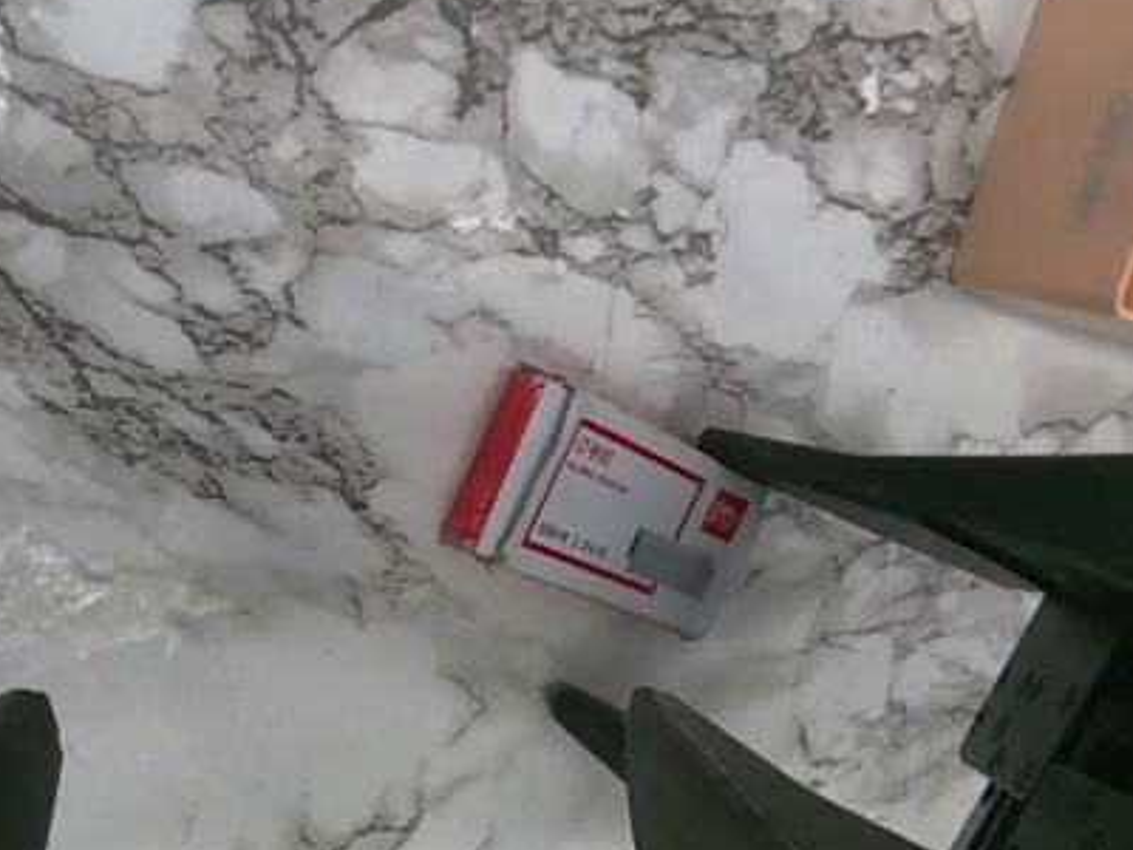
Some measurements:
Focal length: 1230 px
What's the grasp width for the box located at (599, 505)? Tell me briefly. About 1.4 in, judging by the image.
depth from camera for the box located at (599, 505)
Tell me briefly. Depth: 9.5 in.
